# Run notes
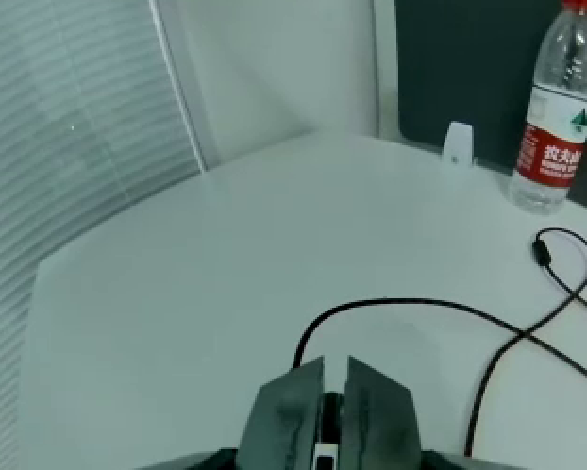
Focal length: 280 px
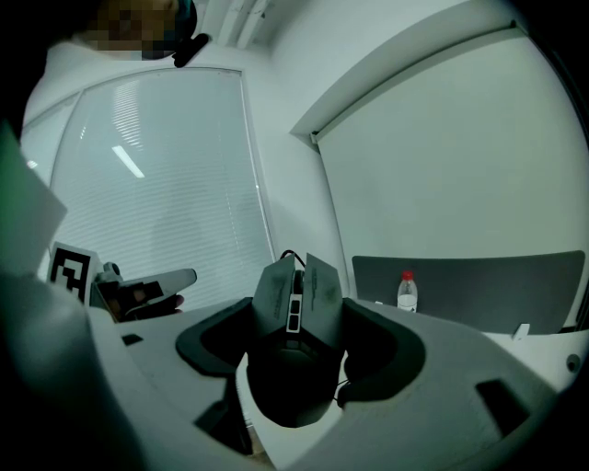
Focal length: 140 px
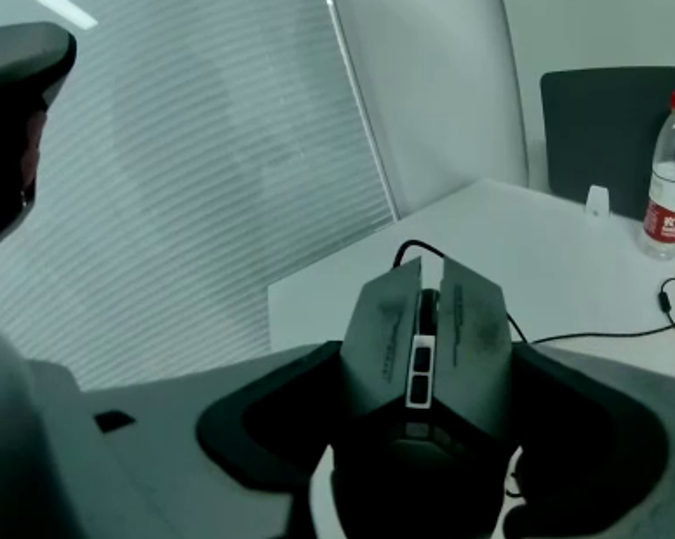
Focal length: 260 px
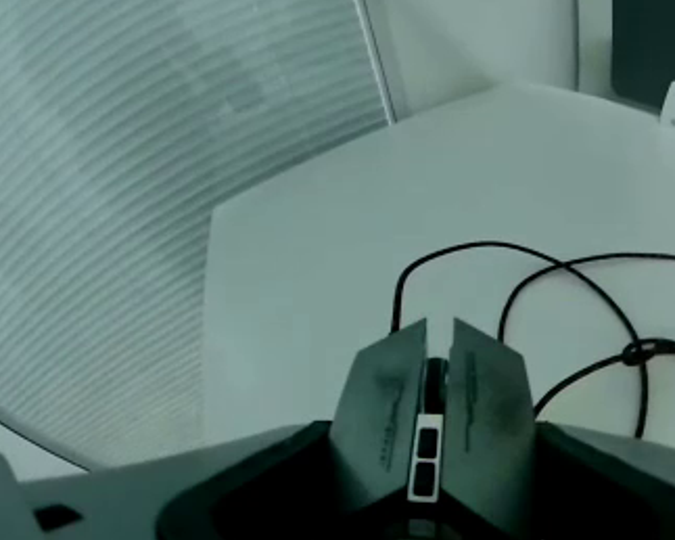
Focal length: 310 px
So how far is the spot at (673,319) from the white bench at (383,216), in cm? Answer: ~23.7 centimetres
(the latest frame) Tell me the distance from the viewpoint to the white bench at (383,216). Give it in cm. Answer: ~28.4 centimetres
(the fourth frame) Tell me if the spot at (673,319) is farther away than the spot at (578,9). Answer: No
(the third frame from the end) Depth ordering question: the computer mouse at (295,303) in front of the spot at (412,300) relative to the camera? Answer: Yes
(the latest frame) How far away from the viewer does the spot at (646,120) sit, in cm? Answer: ~23.5 centimetres
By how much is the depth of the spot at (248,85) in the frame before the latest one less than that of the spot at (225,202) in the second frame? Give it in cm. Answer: 12.8 centimetres
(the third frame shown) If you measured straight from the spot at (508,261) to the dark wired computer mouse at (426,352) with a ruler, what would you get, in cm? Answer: ~29.9 centimetres
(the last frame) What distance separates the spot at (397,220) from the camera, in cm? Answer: ~27.1 centimetres
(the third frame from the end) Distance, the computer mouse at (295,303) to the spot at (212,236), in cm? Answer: ~54.6 centimetres
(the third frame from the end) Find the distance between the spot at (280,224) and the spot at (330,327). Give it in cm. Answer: ~58.2 centimetres
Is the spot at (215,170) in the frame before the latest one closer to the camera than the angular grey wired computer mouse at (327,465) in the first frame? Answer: No
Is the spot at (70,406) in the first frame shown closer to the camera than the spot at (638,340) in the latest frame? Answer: No
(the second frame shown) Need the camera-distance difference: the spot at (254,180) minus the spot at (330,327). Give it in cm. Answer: ~54.1 centimetres
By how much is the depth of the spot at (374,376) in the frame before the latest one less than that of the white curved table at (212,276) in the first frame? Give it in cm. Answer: 14.8 centimetres
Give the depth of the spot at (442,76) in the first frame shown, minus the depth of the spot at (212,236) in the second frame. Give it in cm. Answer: -20.1 centimetres
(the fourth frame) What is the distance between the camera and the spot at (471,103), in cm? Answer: ~42.6 centimetres
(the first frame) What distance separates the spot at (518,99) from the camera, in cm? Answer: ~25.2 centimetres
